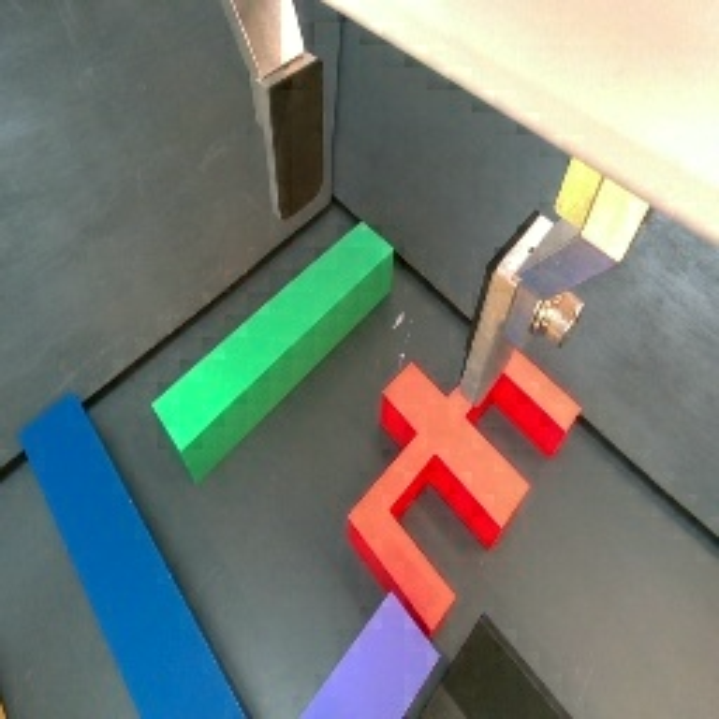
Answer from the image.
> Along the optical axis, what's the offset from the spot at pixel [484, 332] to the spot at pixel [57, 374]?
a. 11.9 cm
b. 7.8 cm
c. 18.1 cm
c
> Can you tell how far the spot at pixel [515, 167] is from the camera?
a. 58.2 cm
b. 34.3 cm
b
> What distance separates the spot at pixel [664, 633] from the camera?
a. 25.9 cm
b. 48.2 cm
a
